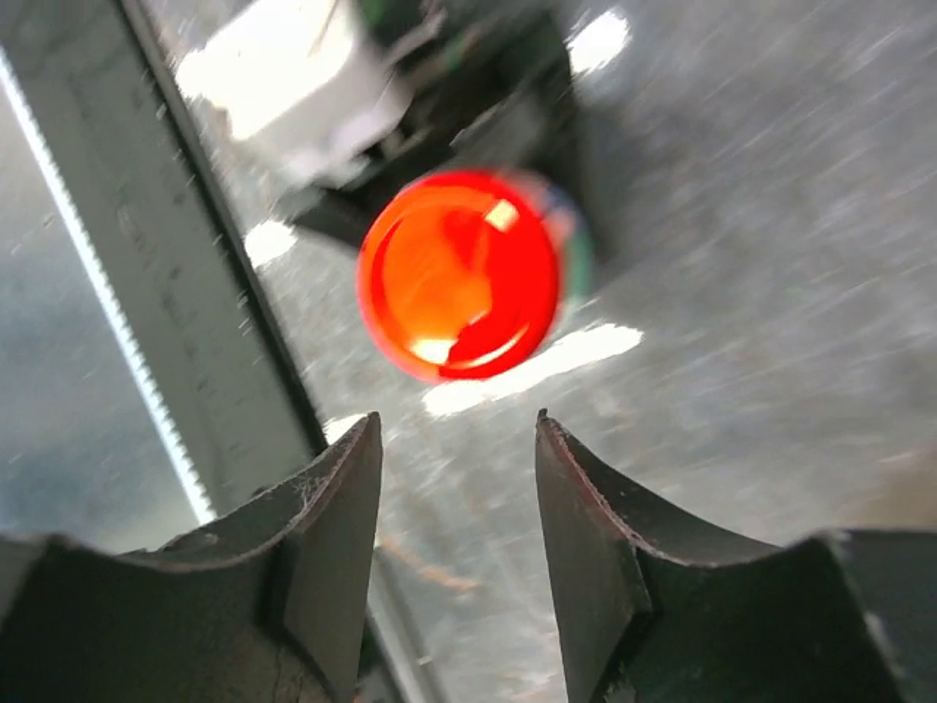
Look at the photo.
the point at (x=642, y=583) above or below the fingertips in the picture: below
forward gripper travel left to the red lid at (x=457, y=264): 5 centimetres
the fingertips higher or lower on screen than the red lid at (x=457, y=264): lower
